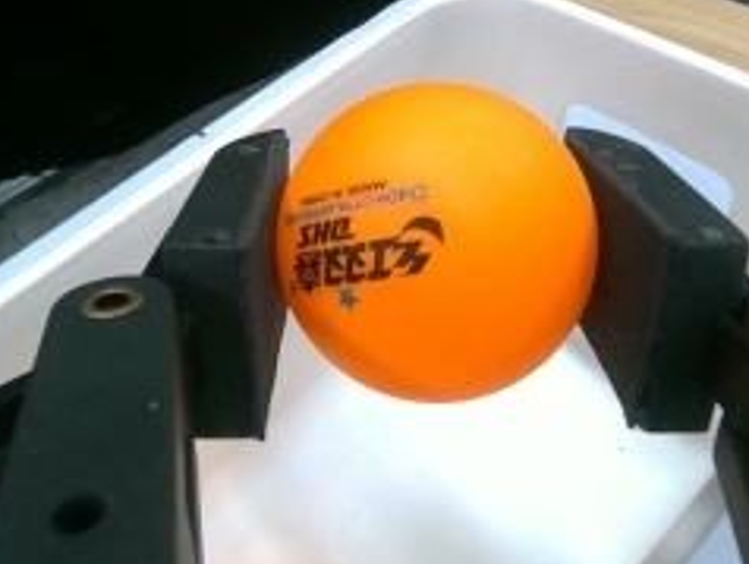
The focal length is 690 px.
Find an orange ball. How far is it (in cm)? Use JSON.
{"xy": [439, 234], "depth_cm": 7.7}
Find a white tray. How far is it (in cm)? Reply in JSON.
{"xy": [501, 486], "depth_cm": 17.5}
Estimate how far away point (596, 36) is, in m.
0.14
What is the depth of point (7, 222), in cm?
125.9
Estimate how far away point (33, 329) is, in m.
0.12
